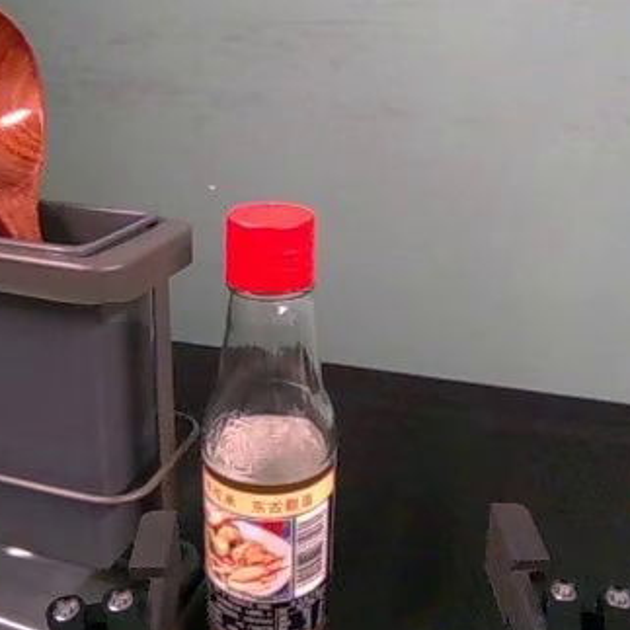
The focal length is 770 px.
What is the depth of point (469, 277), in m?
0.790
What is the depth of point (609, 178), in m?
0.724
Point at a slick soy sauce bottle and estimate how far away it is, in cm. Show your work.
Position in the image: (272, 492)
Edge pixels: (205, 435), (336, 435)
Size in the image = 336 − 205 = 131 px
True size ≈ 4.3 cm
Depth = focal length × true size / size in the image = 770 × 4.3 / 131 = 25.3 cm
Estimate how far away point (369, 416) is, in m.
0.461
